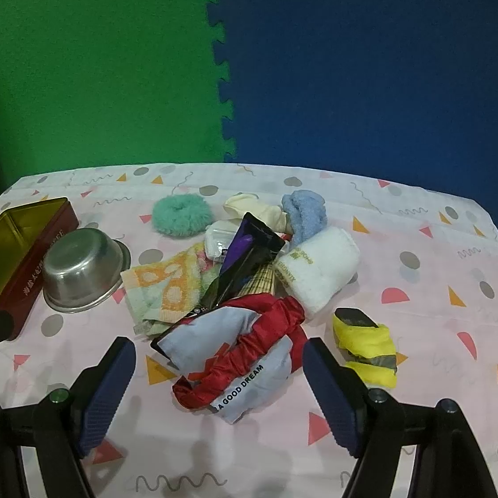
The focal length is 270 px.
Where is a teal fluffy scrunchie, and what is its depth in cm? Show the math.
Position in the image: (180, 214)
Opposite edges: (151, 218), (213, 213)
Size in the image = sqrt((213 - 151)^2 + (218 - 213)^2) = 62 px
Real size: about 8.2 cm
Depth = focal length * real size / size in the image = 270 * 8.2 / 62 = 35.7 cm
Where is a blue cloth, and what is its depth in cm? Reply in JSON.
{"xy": [305, 214], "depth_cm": 28.6}
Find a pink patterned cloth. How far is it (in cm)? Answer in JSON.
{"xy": [444, 314], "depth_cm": 22.6}
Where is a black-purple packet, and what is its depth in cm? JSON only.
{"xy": [245, 256], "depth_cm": 23.9}
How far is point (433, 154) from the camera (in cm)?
35.5
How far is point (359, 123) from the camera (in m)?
0.377
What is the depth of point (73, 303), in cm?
28.2
